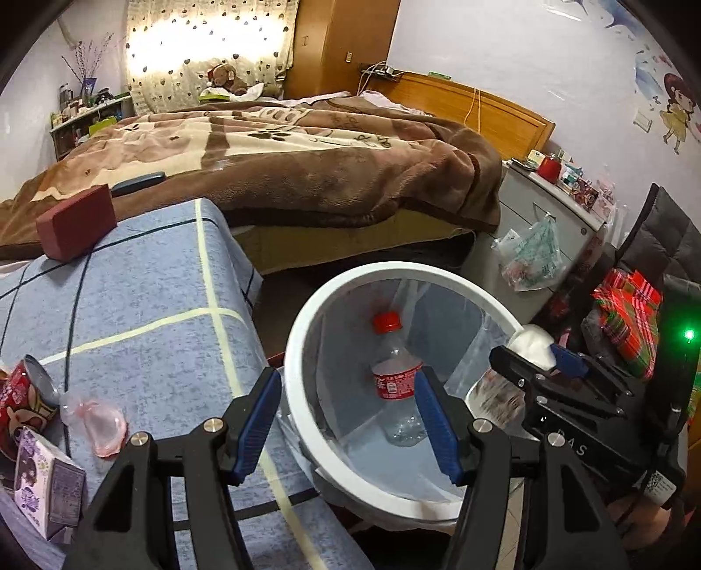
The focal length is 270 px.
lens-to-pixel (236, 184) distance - 0.462 meters
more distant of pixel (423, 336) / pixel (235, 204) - pixel (235, 204)
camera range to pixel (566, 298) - 0.748 meters
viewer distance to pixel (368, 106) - 1.250 meters
